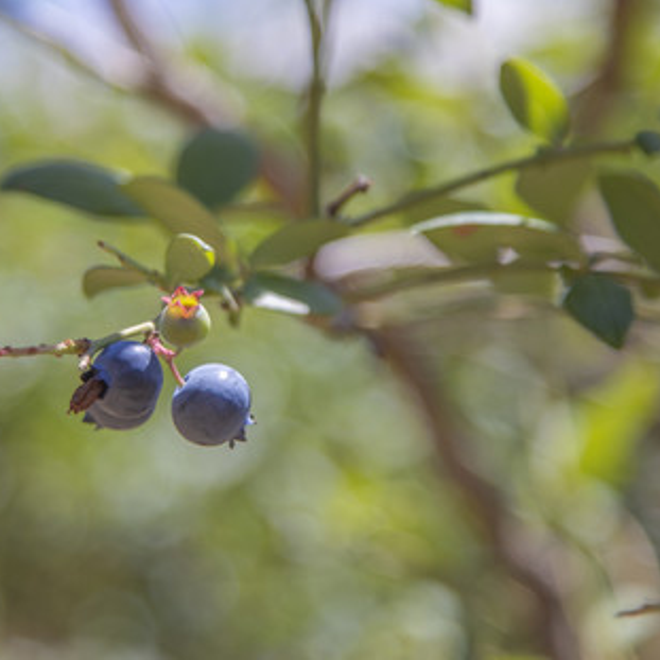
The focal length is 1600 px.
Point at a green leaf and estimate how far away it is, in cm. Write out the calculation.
Position in the image: (497, 236)
Opposite edges: (412, 230), (578, 245)
Span in pixels = √((578 − 412)² + (245 − 230)²) = 167 px
Physical span ≈ 2.8 cm
Depth = focal length × physical span / span in pixels = 1600 × 2.8 / 167 = 26.8 cm
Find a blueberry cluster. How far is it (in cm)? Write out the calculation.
Position in the image: (141, 389)
Opposite edges: (81, 378), (249, 410)
Span in pixels = √((249 − 81)² + (410 − 378)²) = 171 px
Physical span ≈ 2.5 cm
Depth = focal length × physical span / span in pixels = 1600 × 2.5 / 171 = 23.4 cm
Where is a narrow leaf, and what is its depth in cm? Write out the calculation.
Position in the image: (73, 185)
Opposite edges: (3, 175), (143, 211)
Span in pixels = √((143 − 3)² + (211 − 175)²) = 145 px
Physical span ≈ 2.5 cm
Depth = focal length × physical span / span in pixels = 1600 × 2.5 / 145 = 27.6 cm
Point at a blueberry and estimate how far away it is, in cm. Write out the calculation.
Position in the image: (119, 387)
Opposite edges: (88, 421), (153, 353)
Span in pixels = √((153 − 88)² + (421 − 353)²) = 94 px
Physical span ≈ 1.3 cm
Depth = focal length × physical span / span in pixels = 1600 × 1.3 / 94 = 22.1 cm
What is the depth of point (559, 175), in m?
0.28
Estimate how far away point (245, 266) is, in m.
0.26
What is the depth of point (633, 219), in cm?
28.3
